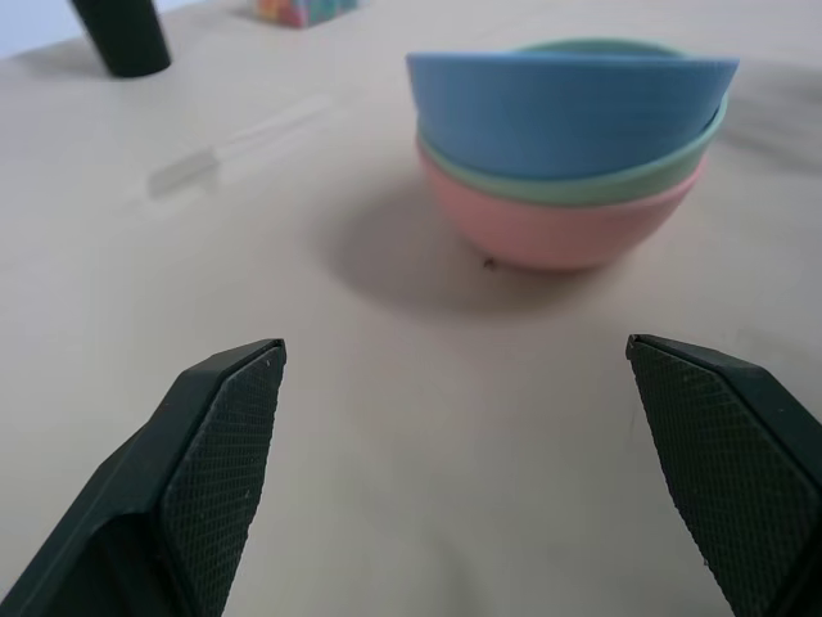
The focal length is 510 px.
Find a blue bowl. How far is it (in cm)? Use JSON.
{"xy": [532, 116], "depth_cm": 18.1}
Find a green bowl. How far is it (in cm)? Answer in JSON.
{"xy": [649, 179], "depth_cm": 19.6}
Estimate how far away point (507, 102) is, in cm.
18.0
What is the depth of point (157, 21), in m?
0.517
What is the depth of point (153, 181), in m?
0.365
